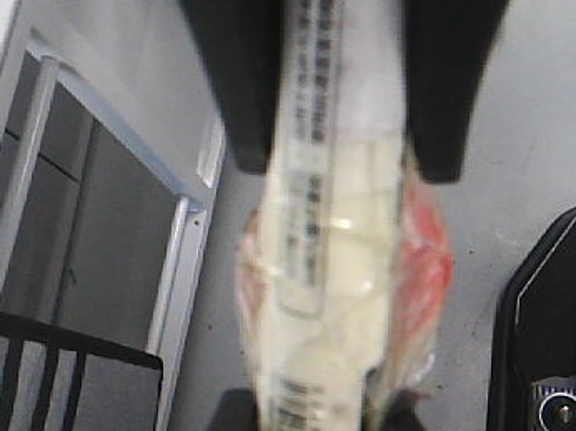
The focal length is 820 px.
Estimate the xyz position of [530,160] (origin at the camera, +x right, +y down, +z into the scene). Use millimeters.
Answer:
(341, -77, 1145)

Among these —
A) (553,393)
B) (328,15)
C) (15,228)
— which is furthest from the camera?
(553,393)

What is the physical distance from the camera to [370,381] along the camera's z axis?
94 millimetres

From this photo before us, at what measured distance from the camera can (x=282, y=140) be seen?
0.09 meters

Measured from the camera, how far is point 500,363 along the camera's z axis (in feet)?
3.31

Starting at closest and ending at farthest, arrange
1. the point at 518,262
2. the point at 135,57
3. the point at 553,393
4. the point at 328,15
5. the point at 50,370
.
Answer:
the point at 328,15, the point at 50,370, the point at 135,57, the point at 553,393, the point at 518,262

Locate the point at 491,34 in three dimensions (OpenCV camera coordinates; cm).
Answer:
(2.0, -1.7, 7.8)

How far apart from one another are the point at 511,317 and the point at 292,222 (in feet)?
3.08

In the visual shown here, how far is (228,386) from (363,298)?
3.485 ft

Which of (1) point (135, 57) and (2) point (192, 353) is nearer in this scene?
(1) point (135, 57)

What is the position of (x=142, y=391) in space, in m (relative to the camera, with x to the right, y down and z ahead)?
(-0.110, 0.133, 0.623)

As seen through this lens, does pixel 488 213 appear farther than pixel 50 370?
Yes

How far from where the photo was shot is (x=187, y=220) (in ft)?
2.33

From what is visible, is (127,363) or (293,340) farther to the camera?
(127,363)

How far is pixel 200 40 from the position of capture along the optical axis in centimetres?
8.4

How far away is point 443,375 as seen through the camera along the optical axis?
1078mm

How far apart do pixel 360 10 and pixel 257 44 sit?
0.01 metres

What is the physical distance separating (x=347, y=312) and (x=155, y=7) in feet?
1.72

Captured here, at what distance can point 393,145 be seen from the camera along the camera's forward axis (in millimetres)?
85

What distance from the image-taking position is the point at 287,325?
9.2cm

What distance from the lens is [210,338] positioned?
1.14 m

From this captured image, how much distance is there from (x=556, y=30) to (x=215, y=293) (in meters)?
0.62
